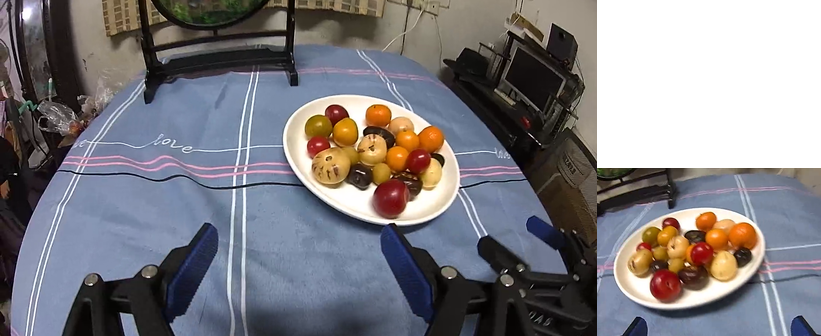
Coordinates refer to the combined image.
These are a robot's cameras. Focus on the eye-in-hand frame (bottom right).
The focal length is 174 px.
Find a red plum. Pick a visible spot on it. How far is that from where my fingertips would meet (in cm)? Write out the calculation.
Where the fingertips would meet: at (721, 316), depth ≈ 12.9 cm
Red plum: at (664, 285), depth ≈ 20.6 cm
Forward = object depth - fingertip depth = 20.6 - 12.9 = 7.7 cm
Right of the fingertips ≈ -6.9 cm
Down from the fingertips ≈ -1.6 cm
Distance = √(forward² + right² + down²) = √(7.7² + (-6.9)² + (-1.6)²) = 10.5 cm
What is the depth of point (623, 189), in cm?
107.9
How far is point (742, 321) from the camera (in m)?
0.20
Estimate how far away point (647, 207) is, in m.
0.51
